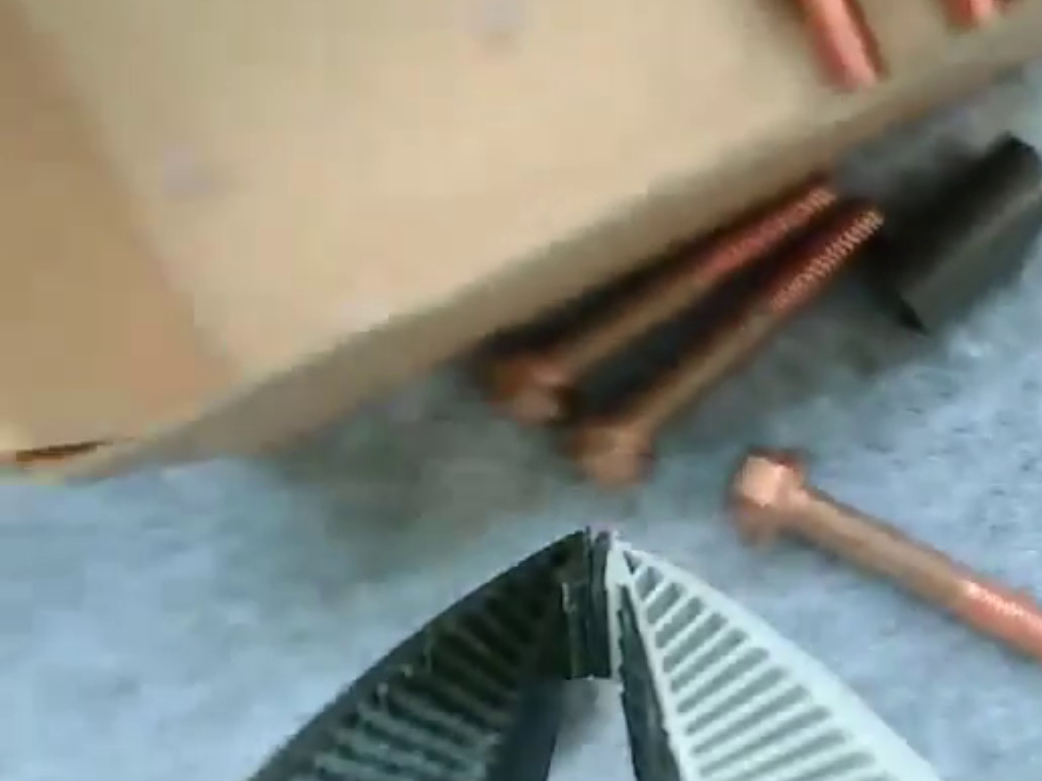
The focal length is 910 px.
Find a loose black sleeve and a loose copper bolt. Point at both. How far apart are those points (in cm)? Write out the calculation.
Loose black sleeve: pixel (970, 233), depth ≈ 15.6 cm
Loose copper bolt: pixel (907, 561), depth ≈ 17.2 cm
Difference in the image plane ≈ 5.9 cm
Depth difference = 17.2 - 15.6 = 1.6 cm
Straight-line distance = √(difference in the image plane² + depth difference²) = √(5.9² + 1.6²) = 6.1 cm
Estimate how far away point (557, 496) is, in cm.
18.2
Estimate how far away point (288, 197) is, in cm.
18.0
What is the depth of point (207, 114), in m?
0.18
